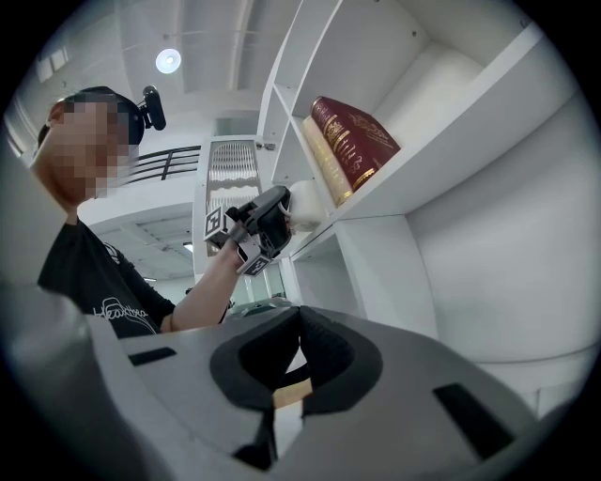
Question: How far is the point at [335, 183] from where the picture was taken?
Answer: ~21.4 cm.

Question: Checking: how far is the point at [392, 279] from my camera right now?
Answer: ~21.7 cm.

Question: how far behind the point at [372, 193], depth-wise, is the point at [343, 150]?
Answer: ~2.6 cm.

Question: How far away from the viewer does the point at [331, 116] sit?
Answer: ~18.9 cm.

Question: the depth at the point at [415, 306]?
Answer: ~21.5 cm.

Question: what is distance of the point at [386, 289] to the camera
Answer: ~20.5 cm.

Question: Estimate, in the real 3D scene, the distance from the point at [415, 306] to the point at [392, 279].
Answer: ~8.8 cm.

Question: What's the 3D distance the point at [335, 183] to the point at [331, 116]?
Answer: ~11.7 cm.

